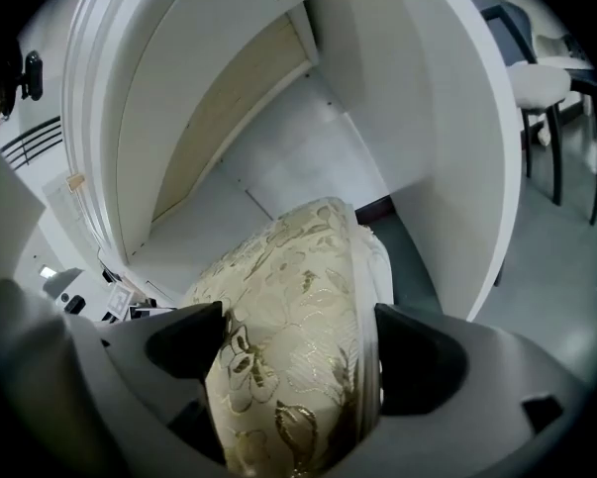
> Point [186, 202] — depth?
approx. 44.9 cm
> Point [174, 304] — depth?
approx. 32.7 cm
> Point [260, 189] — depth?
approx. 71.3 cm
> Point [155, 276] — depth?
approx. 30.7 cm
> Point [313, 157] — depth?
approx. 57.2 cm
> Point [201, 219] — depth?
approx. 48.4 cm
